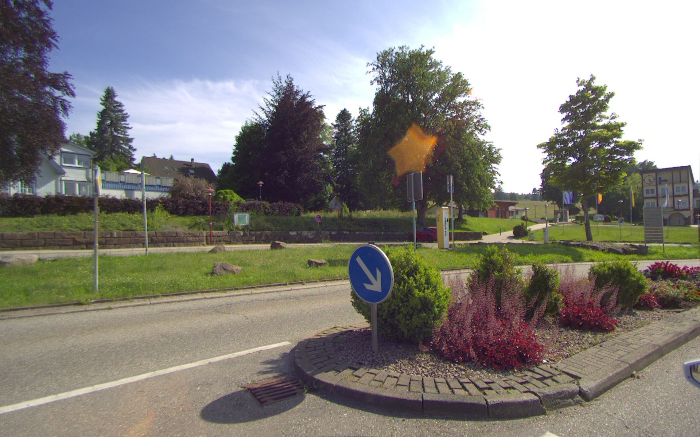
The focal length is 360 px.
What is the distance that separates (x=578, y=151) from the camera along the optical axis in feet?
74.9

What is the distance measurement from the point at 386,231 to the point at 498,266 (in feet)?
102

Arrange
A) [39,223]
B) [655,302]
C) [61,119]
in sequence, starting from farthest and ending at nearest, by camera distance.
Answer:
[61,119] → [39,223] → [655,302]

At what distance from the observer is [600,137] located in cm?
2258

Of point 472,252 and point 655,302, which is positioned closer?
point 655,302

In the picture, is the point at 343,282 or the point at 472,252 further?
the point at 472,252

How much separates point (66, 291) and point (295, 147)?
56119 millimetres

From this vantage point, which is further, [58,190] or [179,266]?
[58,190]

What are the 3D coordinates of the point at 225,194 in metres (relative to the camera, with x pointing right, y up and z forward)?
(-14.44, 2.88, 40.64)

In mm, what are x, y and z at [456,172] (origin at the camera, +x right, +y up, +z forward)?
(10908, 4865, 37601)

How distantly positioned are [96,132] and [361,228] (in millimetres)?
60475

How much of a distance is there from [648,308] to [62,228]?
22.6 metres

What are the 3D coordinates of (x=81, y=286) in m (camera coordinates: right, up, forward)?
(-5.50, -1.28, 7.28)

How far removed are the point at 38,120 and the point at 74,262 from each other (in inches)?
486

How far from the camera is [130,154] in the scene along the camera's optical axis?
70.5 meters

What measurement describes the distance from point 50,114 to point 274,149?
153 ft

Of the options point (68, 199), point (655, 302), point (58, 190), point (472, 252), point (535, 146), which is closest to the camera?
point (655, 302)

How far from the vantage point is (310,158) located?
65326 millimetres

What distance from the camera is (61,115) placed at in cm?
2030

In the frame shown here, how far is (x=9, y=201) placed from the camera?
26.0m

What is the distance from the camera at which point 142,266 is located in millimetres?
9696

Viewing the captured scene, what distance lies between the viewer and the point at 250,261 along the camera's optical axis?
1148 cm

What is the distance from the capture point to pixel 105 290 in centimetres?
731
